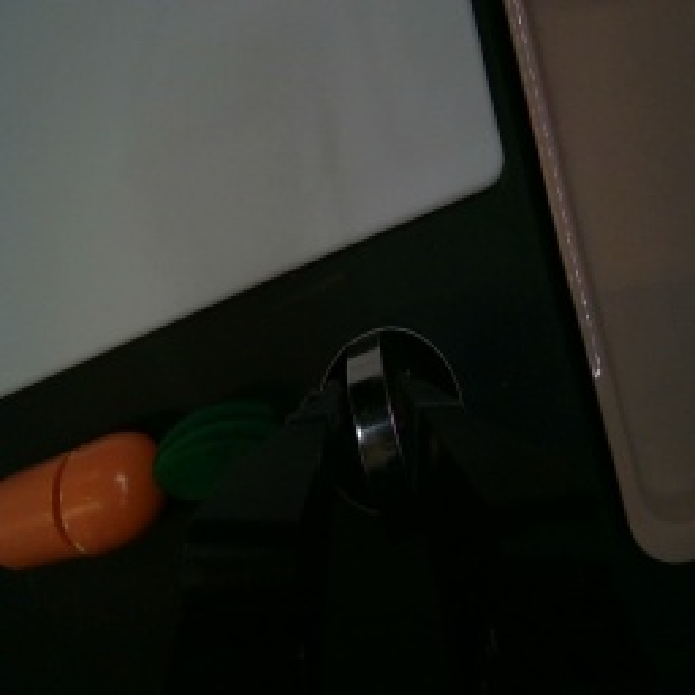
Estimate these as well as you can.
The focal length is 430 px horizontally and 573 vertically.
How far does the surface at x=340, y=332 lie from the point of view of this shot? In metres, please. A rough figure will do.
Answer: That's 0.23 m.
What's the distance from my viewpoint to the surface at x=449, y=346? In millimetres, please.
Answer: 221 mm.
